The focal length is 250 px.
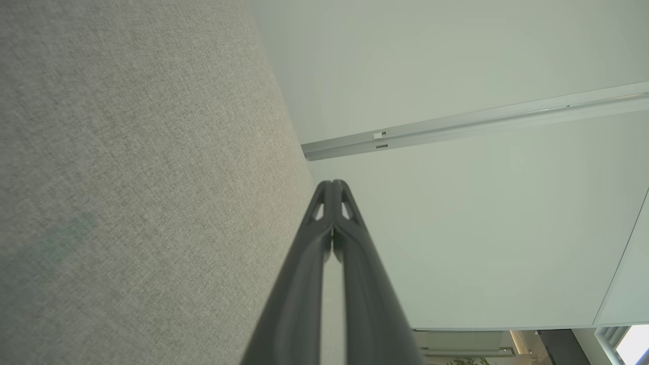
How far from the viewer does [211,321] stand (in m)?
0.175

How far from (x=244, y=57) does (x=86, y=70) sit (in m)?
0.169

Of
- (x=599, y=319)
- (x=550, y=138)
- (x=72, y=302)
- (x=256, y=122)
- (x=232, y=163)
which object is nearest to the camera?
(x=72, y=302)

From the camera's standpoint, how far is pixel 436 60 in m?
0.567

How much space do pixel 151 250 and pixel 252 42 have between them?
24.9cm

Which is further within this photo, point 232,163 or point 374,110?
point 374,110

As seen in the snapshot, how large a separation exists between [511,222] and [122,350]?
38.49 inches

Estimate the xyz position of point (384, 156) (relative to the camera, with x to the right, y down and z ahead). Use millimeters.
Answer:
(171, -55, 723)

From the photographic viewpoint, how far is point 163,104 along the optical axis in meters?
0.161

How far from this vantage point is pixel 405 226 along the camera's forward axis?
857 mm

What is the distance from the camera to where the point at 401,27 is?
1.764 feet

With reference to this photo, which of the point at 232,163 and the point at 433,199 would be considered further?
the point at 433,199

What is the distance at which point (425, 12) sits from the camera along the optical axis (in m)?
0.518

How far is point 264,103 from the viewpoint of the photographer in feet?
0.976

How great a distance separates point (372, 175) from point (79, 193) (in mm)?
699

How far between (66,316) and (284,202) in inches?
8.52

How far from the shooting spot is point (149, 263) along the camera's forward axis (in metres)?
0.140

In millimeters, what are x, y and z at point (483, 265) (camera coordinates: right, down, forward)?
(587, 334, 911)

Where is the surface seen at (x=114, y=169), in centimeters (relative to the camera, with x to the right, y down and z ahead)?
(-11.2, -0.3, 12.8)

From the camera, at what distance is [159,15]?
166 mm

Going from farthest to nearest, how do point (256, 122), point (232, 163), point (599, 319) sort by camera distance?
point (599, 319)
point (256, 122)
point (232, 163)

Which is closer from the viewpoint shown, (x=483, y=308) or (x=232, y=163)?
(x=232, y=163)

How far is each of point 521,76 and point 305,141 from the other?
0.552 meters
